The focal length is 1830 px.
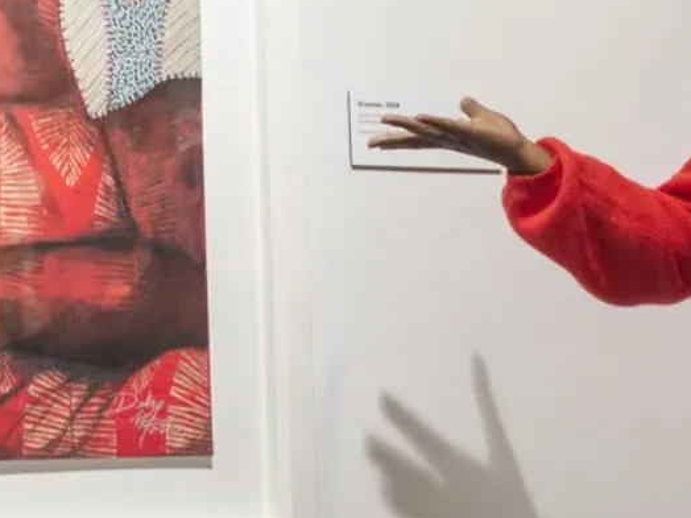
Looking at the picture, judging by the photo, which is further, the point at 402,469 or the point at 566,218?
the point at 402,469

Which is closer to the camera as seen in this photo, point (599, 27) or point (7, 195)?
point (7, 195)

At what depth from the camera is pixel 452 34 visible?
1.76 meters

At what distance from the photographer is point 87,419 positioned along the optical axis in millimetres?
1534

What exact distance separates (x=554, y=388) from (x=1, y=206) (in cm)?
58

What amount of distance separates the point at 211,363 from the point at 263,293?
0.25 feet

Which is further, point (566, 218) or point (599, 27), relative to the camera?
point (599, 27)

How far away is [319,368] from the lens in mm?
1657

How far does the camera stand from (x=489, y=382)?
5.72 ft

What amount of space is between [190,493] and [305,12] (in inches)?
17.9

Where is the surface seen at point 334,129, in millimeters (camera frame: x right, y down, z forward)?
(-11, -120, 1688)

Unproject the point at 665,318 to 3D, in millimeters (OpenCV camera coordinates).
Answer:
(321, 59, 1858)

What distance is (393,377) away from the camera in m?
1.69

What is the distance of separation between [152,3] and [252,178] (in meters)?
0.18

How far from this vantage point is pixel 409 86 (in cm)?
173

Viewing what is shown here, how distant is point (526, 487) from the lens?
1749 millimetres

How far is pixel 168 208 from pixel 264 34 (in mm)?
182

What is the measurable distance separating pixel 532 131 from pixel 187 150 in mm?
376

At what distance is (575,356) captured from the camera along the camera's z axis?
179 centimetres

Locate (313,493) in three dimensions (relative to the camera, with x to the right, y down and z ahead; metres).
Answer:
(-0.03, 0.20, 1.60)

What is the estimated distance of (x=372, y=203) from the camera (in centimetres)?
170
